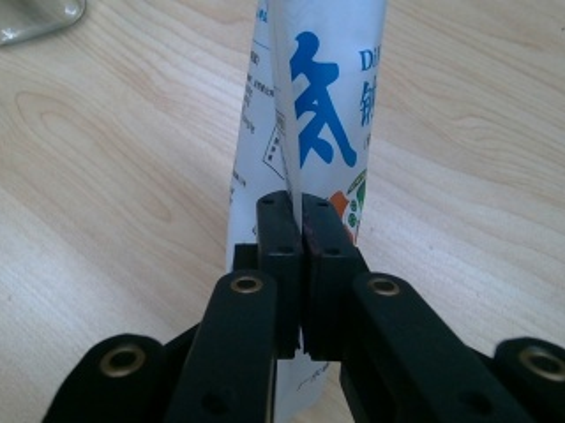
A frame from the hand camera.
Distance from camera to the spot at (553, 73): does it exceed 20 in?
no

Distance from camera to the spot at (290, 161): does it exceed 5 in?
no

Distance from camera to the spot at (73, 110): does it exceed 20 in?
no

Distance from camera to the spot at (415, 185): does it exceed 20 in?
no

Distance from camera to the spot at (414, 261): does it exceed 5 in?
yes

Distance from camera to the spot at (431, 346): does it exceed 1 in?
yes

